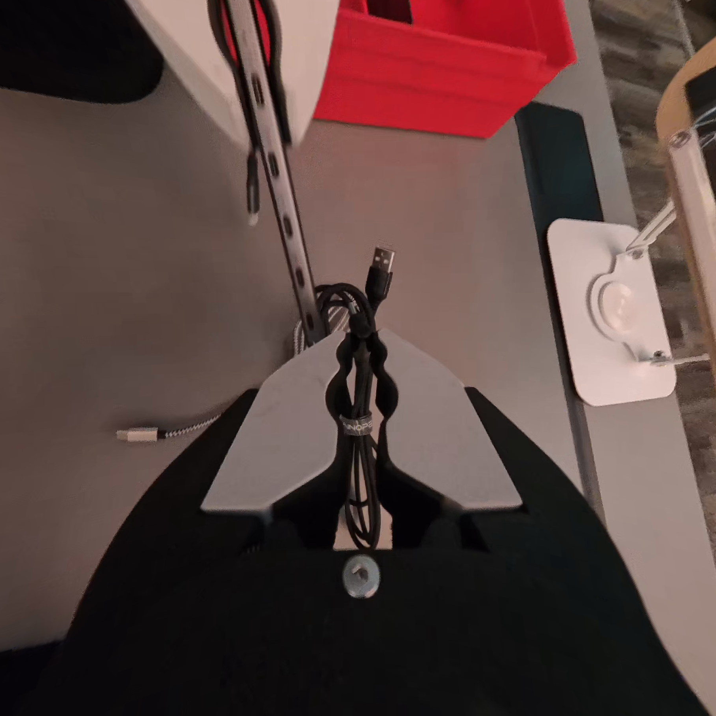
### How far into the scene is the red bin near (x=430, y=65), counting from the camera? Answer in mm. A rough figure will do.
261 millimetres

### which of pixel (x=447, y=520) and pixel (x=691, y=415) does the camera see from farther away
pixel (x=691, y=415)

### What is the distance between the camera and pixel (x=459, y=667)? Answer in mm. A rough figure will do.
41 millimetres

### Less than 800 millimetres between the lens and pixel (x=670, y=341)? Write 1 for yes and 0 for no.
0

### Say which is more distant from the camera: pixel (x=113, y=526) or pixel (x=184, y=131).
pixel (x=184, y=131)

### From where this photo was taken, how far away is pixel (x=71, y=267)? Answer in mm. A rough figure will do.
242 millimetres

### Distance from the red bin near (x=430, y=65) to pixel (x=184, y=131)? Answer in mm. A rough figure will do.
217 millimetres

